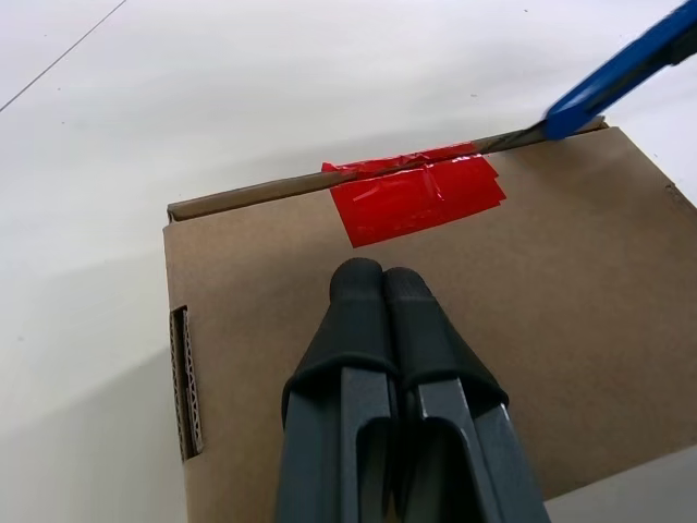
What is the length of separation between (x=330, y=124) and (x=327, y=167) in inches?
3.62

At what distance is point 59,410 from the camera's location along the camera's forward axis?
0.150 metres

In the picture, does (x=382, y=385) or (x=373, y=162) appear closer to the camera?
(x=382, y=385)

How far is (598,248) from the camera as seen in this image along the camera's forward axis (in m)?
0.122

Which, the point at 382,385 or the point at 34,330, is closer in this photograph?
the point at 382,385

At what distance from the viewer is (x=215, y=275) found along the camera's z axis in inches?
4.38

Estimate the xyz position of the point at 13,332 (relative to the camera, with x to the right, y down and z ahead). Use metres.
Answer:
(-0.131, 0.028, 0.166)

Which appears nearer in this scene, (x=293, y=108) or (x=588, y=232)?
(x=588, y=232)

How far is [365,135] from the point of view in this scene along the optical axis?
220 mm

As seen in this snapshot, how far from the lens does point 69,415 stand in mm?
149

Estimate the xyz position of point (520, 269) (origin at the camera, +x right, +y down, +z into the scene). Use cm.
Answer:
(4.7, 0.2, 11.7)

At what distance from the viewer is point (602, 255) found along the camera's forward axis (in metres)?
0.121

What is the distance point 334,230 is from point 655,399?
0.088m

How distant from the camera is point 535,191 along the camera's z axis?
0.442 feet

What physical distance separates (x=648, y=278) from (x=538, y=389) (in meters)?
0.051

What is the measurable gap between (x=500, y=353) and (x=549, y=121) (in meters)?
0.089

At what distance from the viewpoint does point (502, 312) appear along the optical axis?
0.357ft
